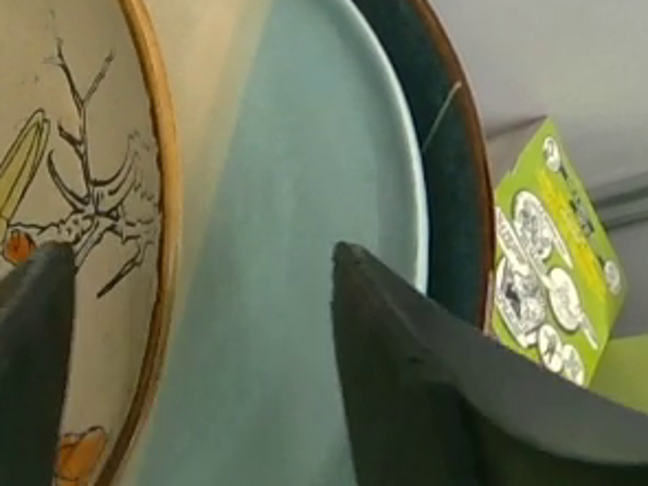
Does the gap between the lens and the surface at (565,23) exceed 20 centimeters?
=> yes
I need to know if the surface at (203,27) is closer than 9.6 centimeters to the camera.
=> no
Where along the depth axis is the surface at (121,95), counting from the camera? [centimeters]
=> ~15.2 centimeters
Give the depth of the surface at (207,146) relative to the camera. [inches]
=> ~8.5 inches
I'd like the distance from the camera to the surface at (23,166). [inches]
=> ~6.8 inches
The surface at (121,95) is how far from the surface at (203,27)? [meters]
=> ~0.076 meters
